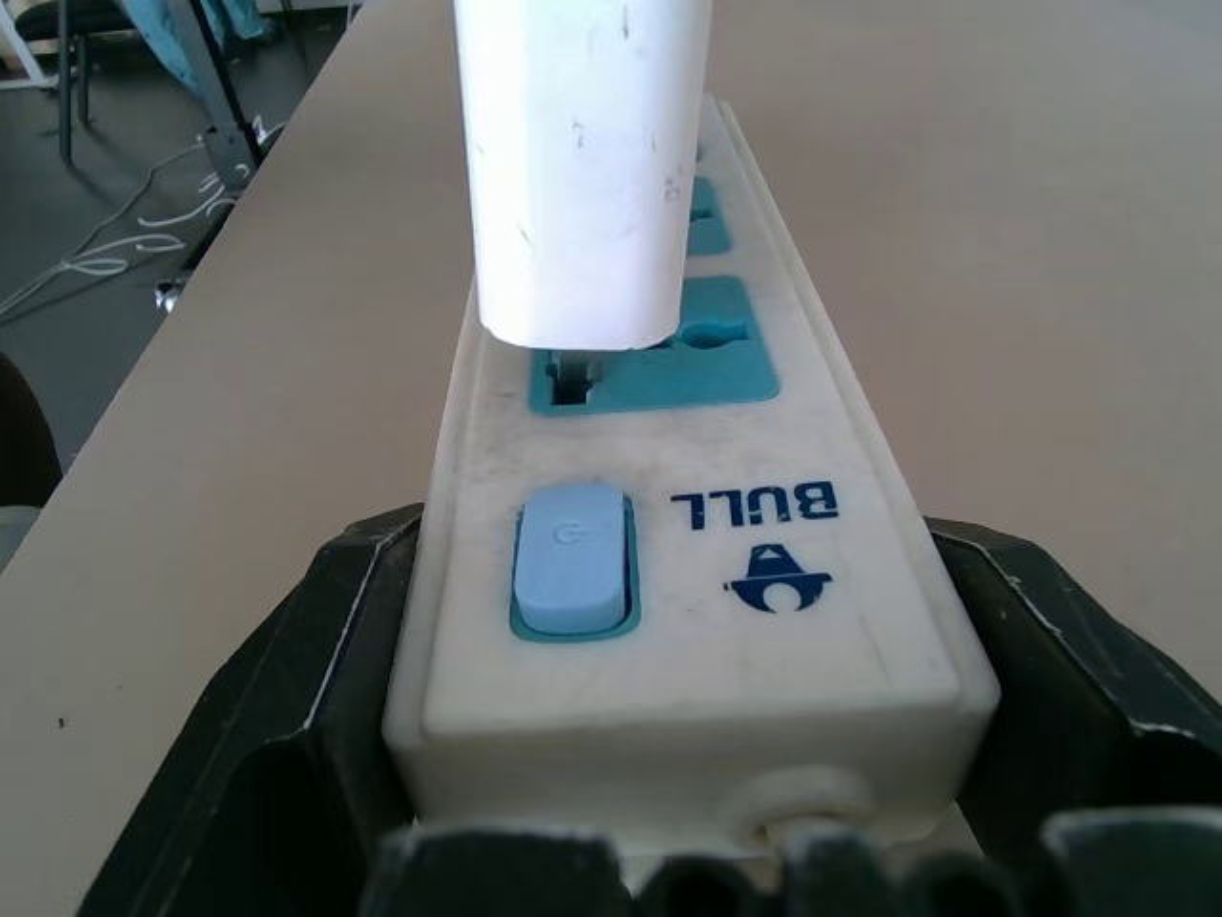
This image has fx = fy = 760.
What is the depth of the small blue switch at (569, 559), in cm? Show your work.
Real span ≈ 1.1 cm
Edge pixels: (516, 559), (625, 559)
Span in pixels = 625 − 516 = 109 px
Depth = focal length × real span ÷ span in pixels = 760 × 1.1 ÷ 109 = 7.7 cm
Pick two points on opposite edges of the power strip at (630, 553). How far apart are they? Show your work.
Real span ≈ 5.9 cm
Edge pixels: (395, 663), (881, 436)
Span in pixels = √((881 − 395)² + (663 − 436)²) = 536 px
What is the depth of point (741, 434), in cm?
9.0
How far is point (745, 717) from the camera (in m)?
0.065
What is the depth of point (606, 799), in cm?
6.9
